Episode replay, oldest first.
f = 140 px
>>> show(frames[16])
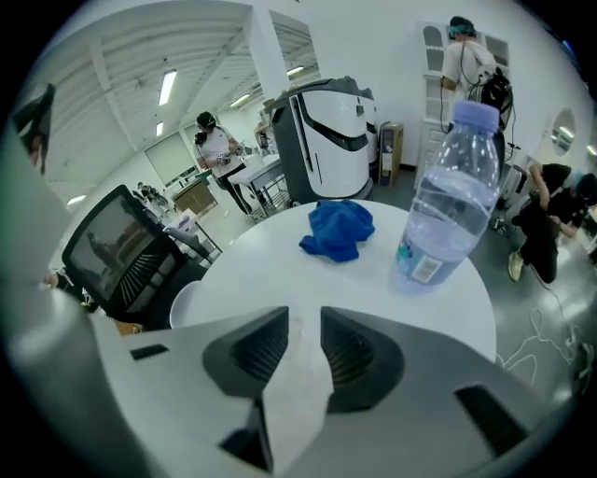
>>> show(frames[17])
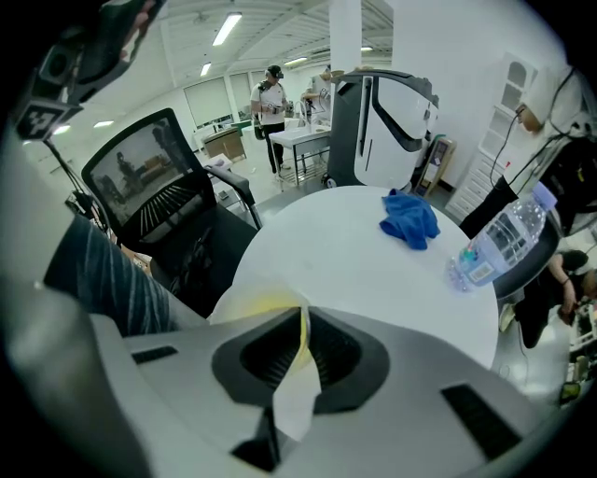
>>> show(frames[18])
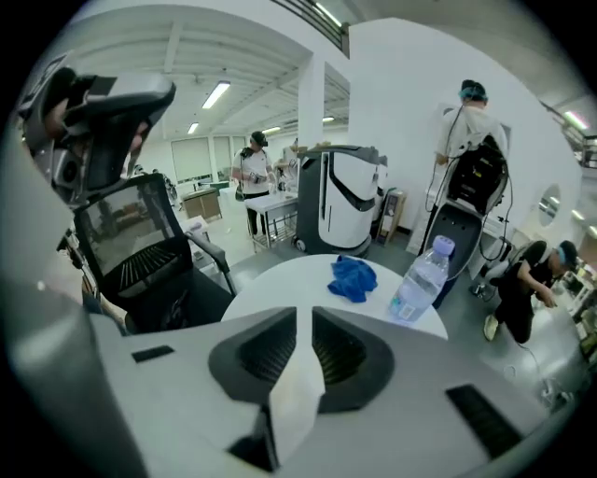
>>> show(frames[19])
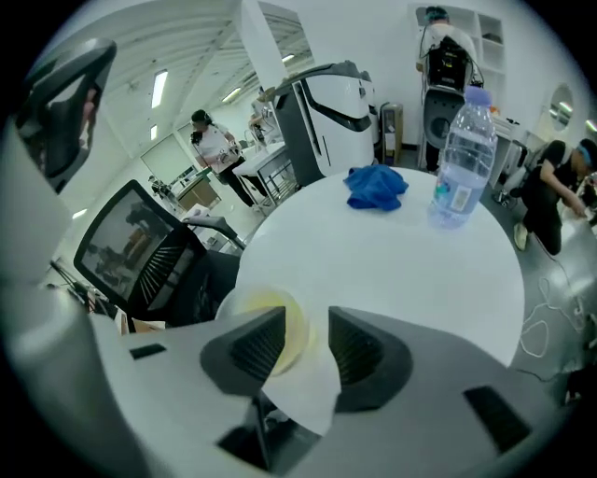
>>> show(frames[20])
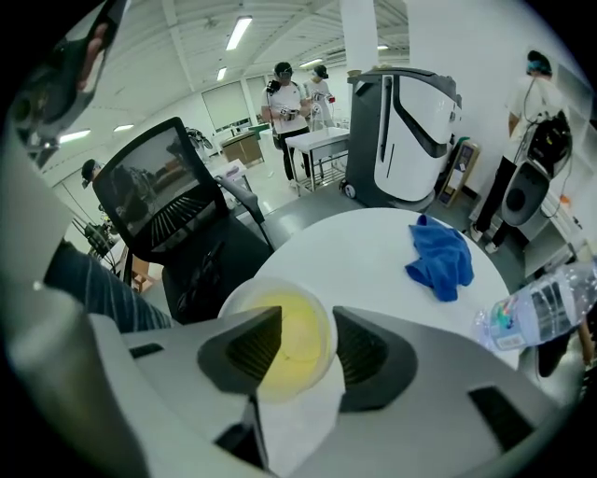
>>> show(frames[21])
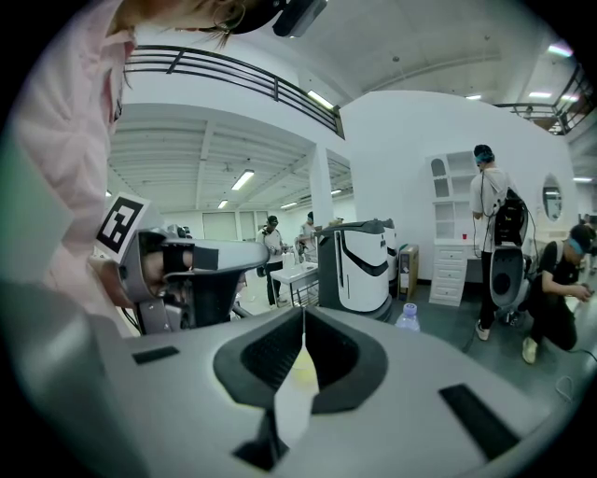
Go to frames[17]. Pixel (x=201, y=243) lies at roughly 458 mm from the camera.
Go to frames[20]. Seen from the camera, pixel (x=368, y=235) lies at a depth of 235 mm.
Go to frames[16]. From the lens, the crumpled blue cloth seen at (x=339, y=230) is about 197 mm away.
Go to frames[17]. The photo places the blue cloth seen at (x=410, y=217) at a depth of 206 mm.
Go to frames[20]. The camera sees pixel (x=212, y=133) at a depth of 3906 mm.
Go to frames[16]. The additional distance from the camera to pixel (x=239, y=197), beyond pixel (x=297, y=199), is 309 mm.
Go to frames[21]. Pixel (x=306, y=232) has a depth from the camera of 2700 mm.
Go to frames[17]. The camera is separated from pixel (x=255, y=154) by 2913 mm.
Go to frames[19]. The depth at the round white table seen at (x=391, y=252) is 175 mm.
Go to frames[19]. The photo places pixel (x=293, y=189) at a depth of 1727 mm.
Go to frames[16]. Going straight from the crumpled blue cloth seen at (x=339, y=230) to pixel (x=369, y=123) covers 1615 mm.
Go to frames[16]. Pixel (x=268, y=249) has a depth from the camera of 261 mm.
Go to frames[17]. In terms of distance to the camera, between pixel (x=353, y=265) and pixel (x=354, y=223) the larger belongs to pixel (x=354, y=223).
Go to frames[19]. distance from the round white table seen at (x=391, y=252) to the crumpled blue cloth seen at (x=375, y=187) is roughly 112 mm
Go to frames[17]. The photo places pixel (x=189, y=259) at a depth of 404 mm.
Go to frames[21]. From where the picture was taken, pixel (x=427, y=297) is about 1398 mm away.
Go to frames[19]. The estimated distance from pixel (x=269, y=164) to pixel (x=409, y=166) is 1554 mm.
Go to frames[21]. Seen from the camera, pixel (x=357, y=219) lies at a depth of 2523 mm.
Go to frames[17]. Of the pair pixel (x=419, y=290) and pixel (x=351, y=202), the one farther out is pixel (x=351, y=202).
